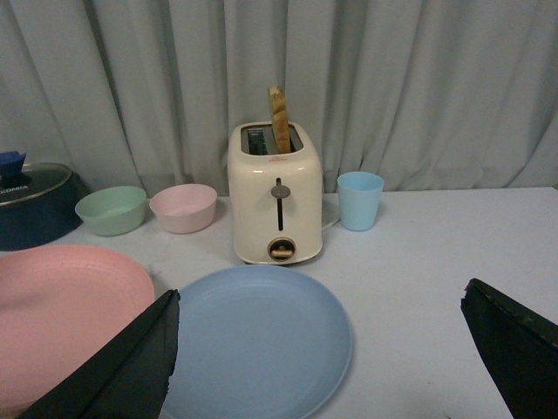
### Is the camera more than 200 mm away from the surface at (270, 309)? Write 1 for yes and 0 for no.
1

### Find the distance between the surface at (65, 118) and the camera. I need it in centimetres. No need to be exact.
60 cm

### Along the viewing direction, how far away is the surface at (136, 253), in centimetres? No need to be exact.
57 cm

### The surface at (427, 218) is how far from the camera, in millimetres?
646 mm

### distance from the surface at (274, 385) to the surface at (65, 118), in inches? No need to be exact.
22 in

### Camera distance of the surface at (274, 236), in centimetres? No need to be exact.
49 cm

